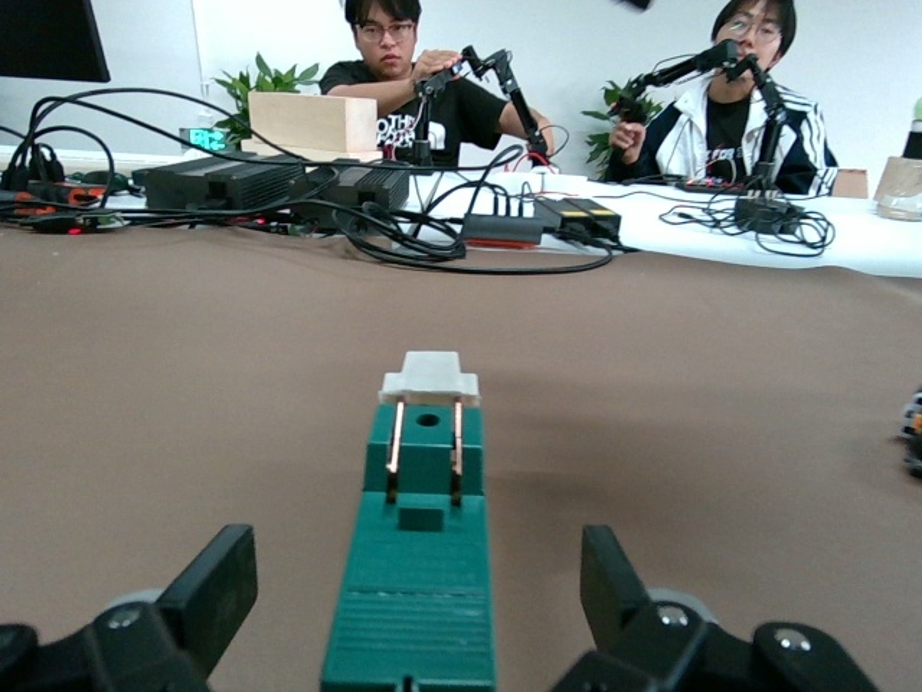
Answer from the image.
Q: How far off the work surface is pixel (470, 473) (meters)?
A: 0.038
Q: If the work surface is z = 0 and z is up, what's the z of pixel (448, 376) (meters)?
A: 0.053
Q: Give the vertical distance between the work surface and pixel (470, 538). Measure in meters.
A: 0.031
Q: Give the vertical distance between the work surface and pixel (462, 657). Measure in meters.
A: 0.029
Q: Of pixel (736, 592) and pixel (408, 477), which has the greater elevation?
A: pixel (408, 477)
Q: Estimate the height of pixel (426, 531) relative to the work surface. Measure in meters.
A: 0.031
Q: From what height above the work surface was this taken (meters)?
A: 0.157
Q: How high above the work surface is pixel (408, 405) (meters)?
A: 0.046
